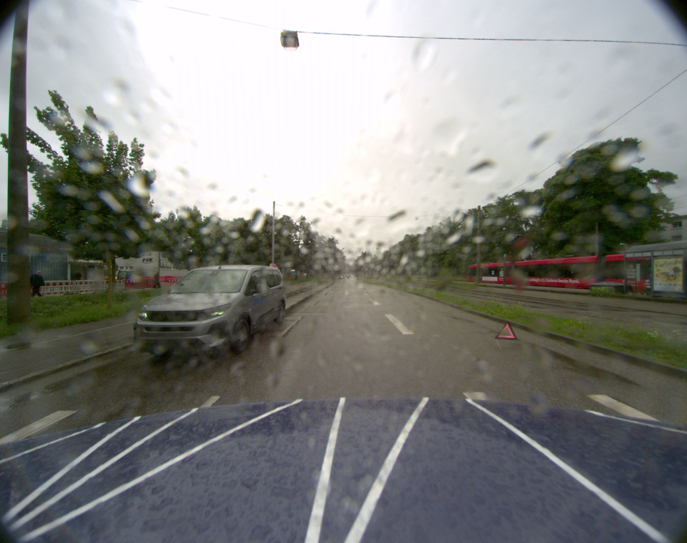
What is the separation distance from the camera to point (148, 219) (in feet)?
33.0

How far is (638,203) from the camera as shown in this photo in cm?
3252

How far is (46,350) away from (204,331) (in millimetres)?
4566

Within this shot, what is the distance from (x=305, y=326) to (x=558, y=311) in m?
11.1

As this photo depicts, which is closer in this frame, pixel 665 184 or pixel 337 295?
pixel 337 295

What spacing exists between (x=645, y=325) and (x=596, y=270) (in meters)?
18.6

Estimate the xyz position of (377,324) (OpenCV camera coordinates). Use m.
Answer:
(1.08, 1.71, 7.88)

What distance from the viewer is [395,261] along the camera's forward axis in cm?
6144

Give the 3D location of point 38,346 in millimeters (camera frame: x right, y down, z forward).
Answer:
(-7104, 1743, 5674)

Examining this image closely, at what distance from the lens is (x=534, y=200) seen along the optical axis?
44615 millimetres

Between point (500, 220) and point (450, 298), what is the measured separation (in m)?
40.9

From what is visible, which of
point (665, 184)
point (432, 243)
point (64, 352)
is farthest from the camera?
point (432, 243)

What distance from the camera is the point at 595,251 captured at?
3193 cm

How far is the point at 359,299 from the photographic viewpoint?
50.3 feet

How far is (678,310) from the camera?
10927 millimetres

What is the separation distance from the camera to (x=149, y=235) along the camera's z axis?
10.0 meters

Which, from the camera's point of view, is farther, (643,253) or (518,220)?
(518,220)

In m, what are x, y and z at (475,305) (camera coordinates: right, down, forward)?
(5.82, 1.50, 10.90)

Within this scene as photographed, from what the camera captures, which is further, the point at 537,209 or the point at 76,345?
the point at 537,209

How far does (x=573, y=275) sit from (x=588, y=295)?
1241cm

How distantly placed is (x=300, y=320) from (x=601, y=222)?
43505mm

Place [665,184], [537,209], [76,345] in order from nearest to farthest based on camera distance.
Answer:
[76,345], [665,184], [537,209]

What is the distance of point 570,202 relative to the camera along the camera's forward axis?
33.1 m
